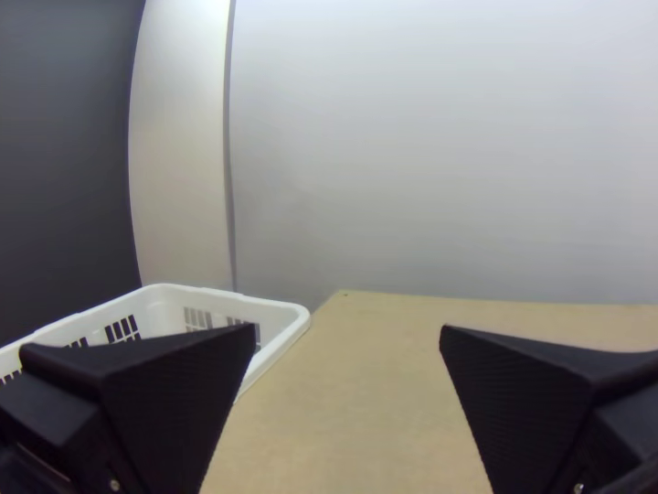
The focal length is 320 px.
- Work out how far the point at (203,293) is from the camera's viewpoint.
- Roughly 55.9 centimeters.
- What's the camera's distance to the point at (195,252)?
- The point at (195,252) sits about 92.5 centimeters away.
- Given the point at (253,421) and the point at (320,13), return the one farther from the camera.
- The point at (320,13) is farther.
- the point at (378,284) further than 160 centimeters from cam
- No.
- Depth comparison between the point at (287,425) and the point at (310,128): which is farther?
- The point at (310,128) is further away.
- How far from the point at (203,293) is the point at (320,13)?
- It's about 69.7 centimeters.
